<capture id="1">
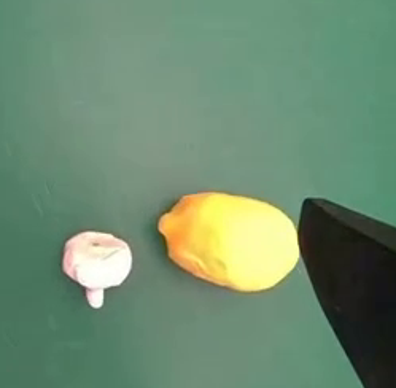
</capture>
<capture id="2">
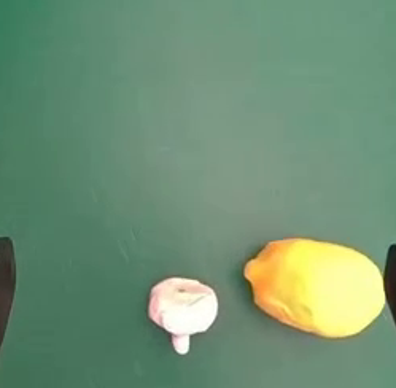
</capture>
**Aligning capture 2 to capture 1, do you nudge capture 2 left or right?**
left

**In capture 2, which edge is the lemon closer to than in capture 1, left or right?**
right

